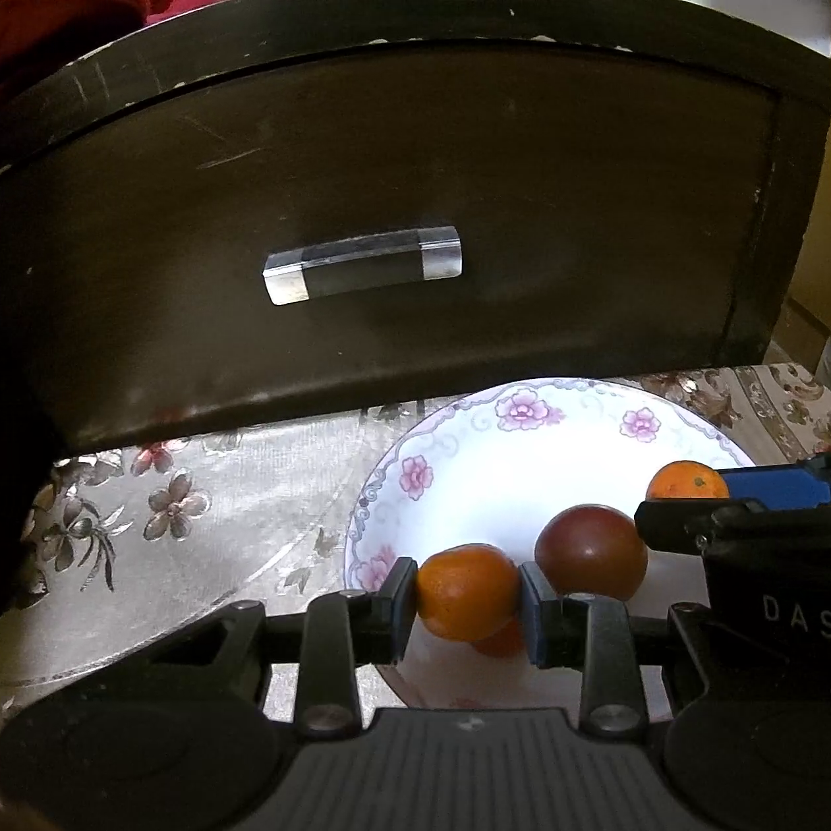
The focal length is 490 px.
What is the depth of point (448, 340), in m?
0.255
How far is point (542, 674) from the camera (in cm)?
16.7
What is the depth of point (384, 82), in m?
0.153
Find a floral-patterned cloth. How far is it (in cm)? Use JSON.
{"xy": [152, 536], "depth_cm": 21.5}
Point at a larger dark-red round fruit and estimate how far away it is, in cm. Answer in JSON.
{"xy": [591, 548], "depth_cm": 15.8}
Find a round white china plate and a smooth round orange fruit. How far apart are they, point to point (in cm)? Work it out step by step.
Round white china plate: at (507, 456), depth ≈ 23.1 cm
Smooth round orange fruit: at (466, 587), depth ≈ 13.2 cm
Gap in the image plane ≈ 4.1 cm
Depth gap = 23.1 − 13.2 = 9.9 cm
Distance = √(gap in the image plane² + depth gap²) = √(4.1² + 9.9²) = 10.7 cm
